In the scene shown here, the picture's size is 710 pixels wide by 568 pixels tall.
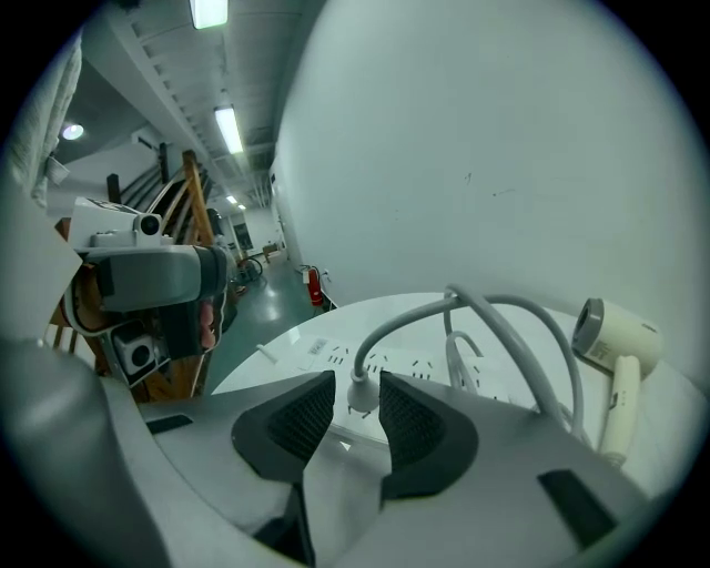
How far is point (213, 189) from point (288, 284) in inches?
111.83

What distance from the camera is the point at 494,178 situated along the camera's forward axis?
8.89 inches

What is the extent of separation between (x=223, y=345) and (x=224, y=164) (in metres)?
3.054

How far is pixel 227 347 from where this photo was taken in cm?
146.1

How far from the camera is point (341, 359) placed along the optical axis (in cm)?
15.9

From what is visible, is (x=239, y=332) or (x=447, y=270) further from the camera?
(x=239, y=332)

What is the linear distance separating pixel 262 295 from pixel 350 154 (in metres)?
2.505

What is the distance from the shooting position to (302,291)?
2.387 m

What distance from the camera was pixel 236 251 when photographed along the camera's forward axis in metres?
3.602

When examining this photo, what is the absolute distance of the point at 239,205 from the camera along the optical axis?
11.171ft

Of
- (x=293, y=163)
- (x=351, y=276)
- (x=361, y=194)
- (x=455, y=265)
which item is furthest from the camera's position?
(x=293, y=163)

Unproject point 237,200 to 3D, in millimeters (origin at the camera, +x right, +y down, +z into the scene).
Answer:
(-2958, -2201, 3351)

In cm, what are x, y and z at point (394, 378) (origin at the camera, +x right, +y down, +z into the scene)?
(2.3, 5.5, 9.3)

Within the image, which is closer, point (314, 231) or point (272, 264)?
point (314, 231)

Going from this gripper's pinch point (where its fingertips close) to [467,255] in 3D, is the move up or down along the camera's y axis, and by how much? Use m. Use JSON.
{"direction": "up", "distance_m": 0.128}

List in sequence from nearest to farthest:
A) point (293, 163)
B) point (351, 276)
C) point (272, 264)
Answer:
1. point (351, 276)
2. point (293, 163)
3. point (272, 264)

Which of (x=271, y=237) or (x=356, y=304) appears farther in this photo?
(x=271, y=237)

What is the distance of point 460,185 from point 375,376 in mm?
396

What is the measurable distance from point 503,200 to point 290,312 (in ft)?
6.742

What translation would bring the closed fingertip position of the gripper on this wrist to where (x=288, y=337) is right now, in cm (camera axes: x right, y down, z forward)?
(-10.3, 2.7, 14.8)

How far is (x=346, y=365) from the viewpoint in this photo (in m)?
0.152

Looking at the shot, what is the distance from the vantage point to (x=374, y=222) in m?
0.627

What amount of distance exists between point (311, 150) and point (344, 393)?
52.77 inches

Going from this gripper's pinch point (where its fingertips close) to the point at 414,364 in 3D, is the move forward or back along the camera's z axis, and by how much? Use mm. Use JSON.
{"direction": "forward", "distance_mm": 36}

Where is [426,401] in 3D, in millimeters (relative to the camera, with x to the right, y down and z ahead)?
(31, 51, 64)

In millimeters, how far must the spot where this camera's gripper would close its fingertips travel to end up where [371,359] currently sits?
57

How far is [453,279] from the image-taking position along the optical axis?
395mm
